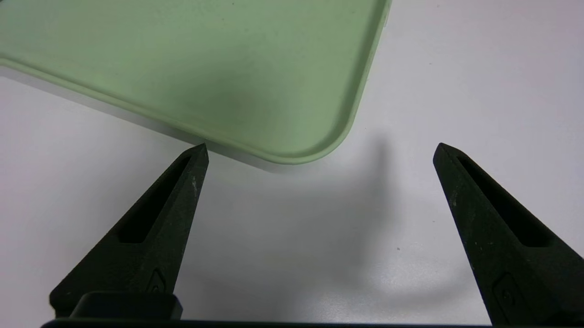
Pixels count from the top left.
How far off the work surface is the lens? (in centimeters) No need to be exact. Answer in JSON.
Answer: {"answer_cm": 16}
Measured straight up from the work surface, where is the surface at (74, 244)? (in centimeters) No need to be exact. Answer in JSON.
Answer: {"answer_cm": 0}
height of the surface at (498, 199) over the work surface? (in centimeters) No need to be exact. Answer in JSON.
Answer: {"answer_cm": 8}
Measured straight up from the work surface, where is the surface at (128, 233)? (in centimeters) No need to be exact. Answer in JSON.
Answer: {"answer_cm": 8}
